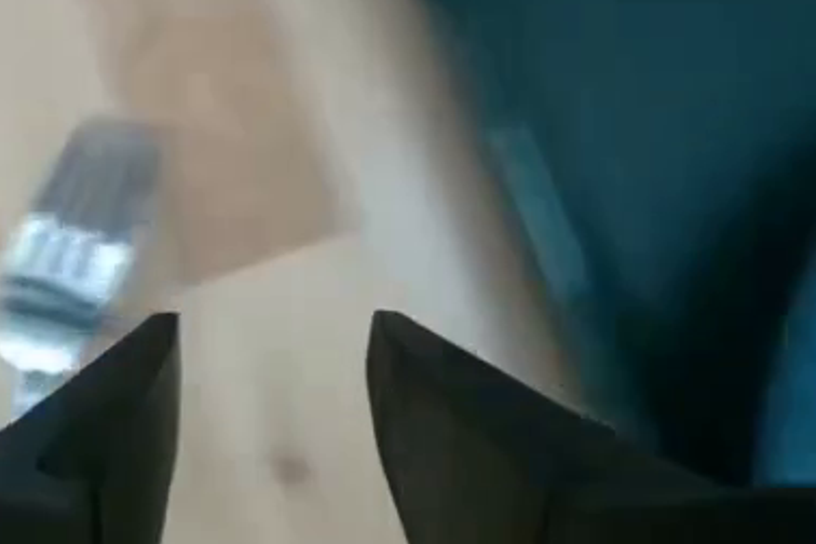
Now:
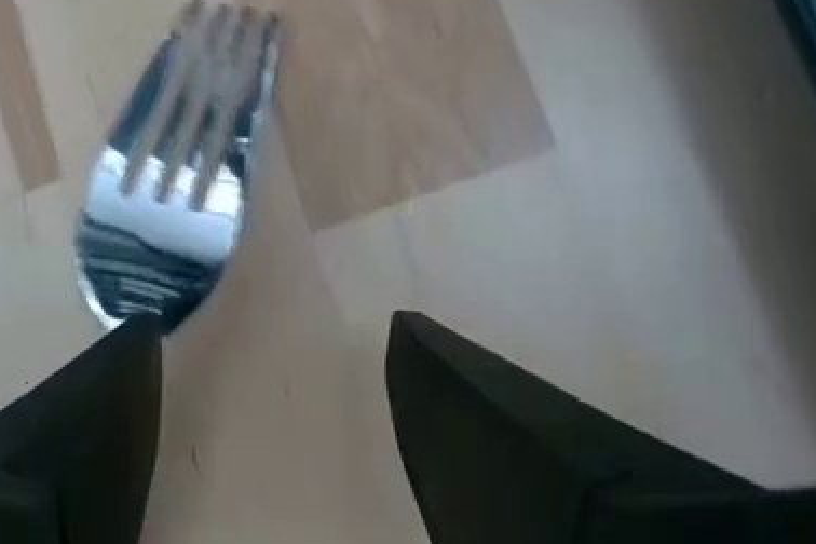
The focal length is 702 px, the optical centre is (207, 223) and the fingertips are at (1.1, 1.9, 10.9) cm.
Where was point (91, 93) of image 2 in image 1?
[7, 184]
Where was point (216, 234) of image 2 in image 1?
[99, 294]
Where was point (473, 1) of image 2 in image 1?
[293, 114]
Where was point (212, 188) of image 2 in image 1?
[92, 262]
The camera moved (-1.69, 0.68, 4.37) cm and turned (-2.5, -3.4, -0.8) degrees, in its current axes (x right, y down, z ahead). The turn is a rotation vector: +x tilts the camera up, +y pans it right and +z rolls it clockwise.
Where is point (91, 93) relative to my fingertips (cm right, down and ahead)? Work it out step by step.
In image 1: (7, 184)
Lens distortion: small
Corrected for the turn = (7, 184) rotated by (2.5, 3.4, 0.8) degrees = (52, 152)
Shift in y = 152 - 93 = 59 px
Pixels from centre = 152 - 223 = -71 px
Depth = (focal length * move down - pixels from centre * move ahead) / shift = (702 * 0.68 - (-71) * 4.37) / 59 = (477.36 - (-310.27)) / 59 = 787.63 / 59 = 13.3 cm
Right of the camera = (x - centre x) * depth / focal length = (91 - 207) * 13.3 / 702 = -2.2 cm
Down from the camera = (y - centre y) * depth / focal length = (93 - 223) * 13.3 / 702 = -2.5 cm
From the fingertips = (right, down, depth) - fingertips = (-2.2, -2.5, 13.3) - (1.1, 1.9, 10.9) = (-3.3, -4.4, 2.4) cm
Is that point where the fingertips would close? no
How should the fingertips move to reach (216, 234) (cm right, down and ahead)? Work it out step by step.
In image 1: (99, 294)
Lens distortion: small
Corrected for the turn = (99, 294) rotated by (2.5, 3.4, 0.8) degrees = (141, 262)
Shift in x = 141 - 216 = -75 px
Pixels from centre = 141 - 207 = -66 px
Depth = (focal length * move right - pixels from centre * move ahead) / shift = (702 * (-1.69) - (-66) * 4.37) / (-75) = (-1186.38 - (-288.42)) / (-75) = -897.96 / (-75) = 12.0 cm
Right of the camera = (x - centre x) * depth / focal length = (216 - 207) * 12.0 / 702 = 0.2 cm
Down from the camera = (y - centre y) * depth / focal length = (234 - 223) * 12.0 / 702 = 0.2 cm
From the fingertips = (right, down, depth) - fingertips = (0.2, 0.2, 12.0) - (1.1, 1.9, 10.9) = (-0.9, -1.7, 1.1) cm
Is that point where the fingertips would close? no
